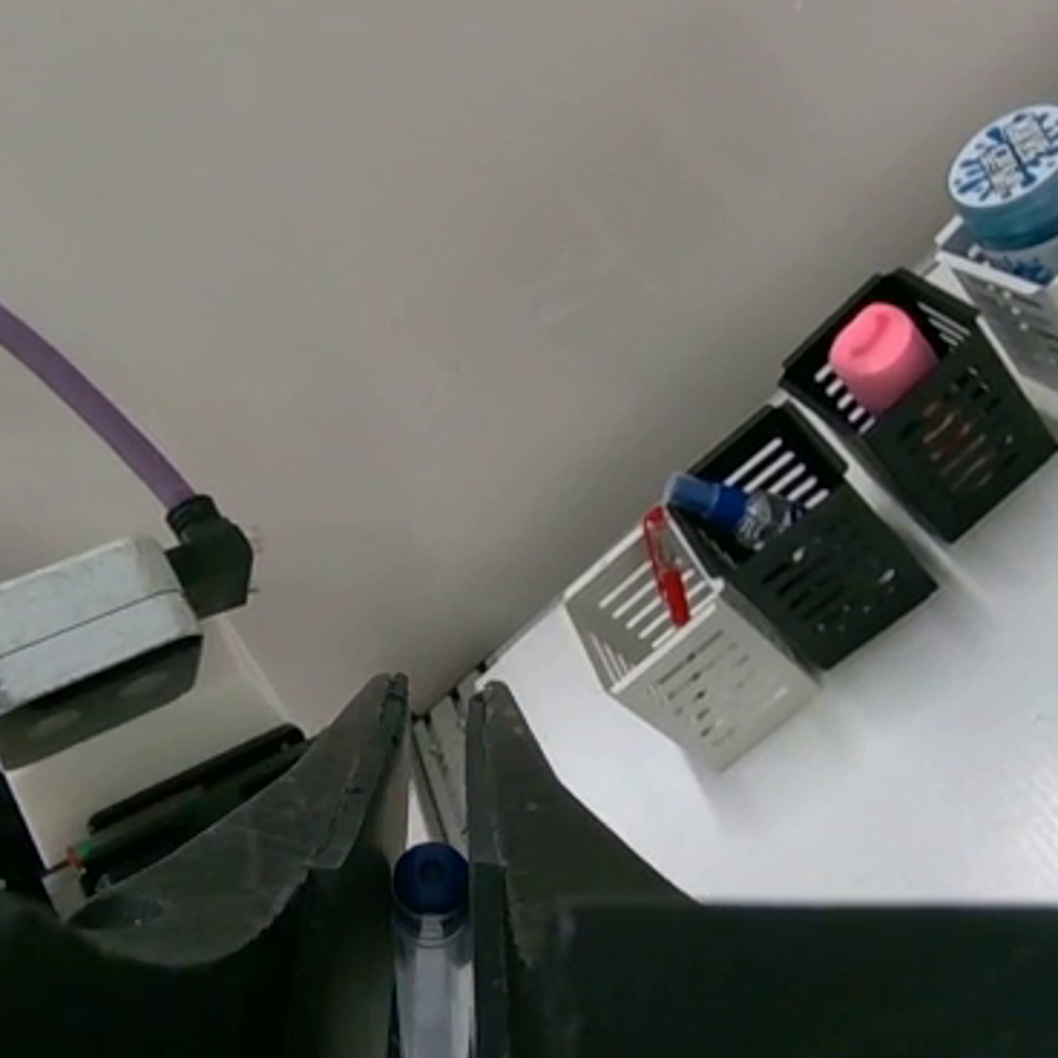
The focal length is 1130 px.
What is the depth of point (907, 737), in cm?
56.2
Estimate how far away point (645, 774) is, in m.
0.663
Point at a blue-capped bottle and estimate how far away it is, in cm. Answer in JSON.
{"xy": [1036, 182], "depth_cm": 49.6}
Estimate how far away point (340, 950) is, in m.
0.064
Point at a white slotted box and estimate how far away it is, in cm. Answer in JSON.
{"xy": [717, 685], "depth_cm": 58.6}
